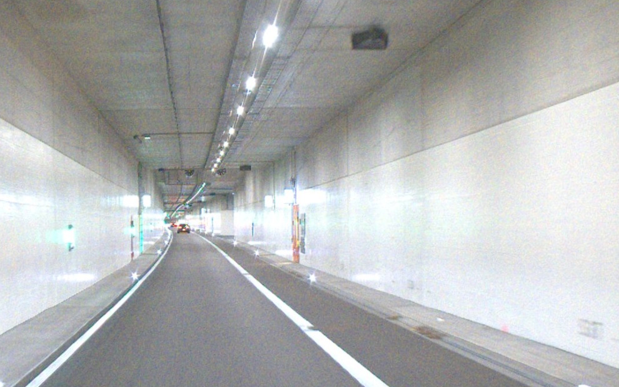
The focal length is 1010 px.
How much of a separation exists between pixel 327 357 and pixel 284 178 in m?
39.0

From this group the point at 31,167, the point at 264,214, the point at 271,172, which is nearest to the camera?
the point at 31,167

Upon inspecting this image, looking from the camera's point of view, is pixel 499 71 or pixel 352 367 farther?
pixel 499 71

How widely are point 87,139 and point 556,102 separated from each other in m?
15.8

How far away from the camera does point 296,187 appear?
148 feet

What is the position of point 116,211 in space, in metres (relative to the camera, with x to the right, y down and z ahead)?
(-7.01, 0.63, 36.27)

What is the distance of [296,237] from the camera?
44.6 meters

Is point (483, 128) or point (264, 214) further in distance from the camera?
point (264, 214)

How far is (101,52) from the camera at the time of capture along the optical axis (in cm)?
2042

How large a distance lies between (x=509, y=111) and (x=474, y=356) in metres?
4.38

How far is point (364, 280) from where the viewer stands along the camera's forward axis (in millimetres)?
28276

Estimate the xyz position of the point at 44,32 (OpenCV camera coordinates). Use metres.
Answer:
(-4.78, -2.78, 18.02)

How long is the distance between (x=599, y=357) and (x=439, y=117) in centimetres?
845

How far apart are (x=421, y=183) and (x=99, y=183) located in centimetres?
1232

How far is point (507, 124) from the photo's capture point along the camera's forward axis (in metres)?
15.4

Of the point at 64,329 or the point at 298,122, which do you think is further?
the point at 298,122

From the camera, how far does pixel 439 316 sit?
17.4 meters

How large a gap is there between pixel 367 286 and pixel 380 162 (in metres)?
3.02

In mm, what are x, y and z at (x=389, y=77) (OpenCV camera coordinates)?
(1880, -2640, 24434)

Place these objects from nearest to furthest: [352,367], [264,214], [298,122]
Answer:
[352,367] < [298,122] < [264,214]

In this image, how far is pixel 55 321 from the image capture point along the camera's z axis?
1587 centimetres

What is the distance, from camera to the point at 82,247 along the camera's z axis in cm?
2450

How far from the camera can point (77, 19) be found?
56.0 feet
